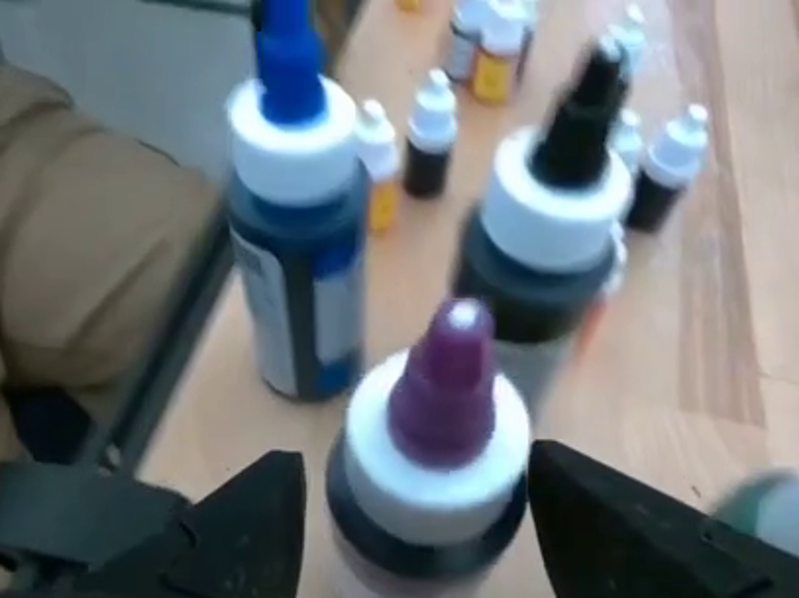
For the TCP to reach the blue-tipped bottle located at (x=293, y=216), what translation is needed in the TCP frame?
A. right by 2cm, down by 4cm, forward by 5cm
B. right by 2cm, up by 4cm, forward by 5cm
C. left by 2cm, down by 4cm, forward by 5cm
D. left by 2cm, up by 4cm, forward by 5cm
D.
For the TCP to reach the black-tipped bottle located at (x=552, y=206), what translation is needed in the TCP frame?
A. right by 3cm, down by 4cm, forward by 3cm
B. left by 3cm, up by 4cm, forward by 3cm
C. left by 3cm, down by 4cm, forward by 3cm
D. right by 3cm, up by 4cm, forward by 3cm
D.
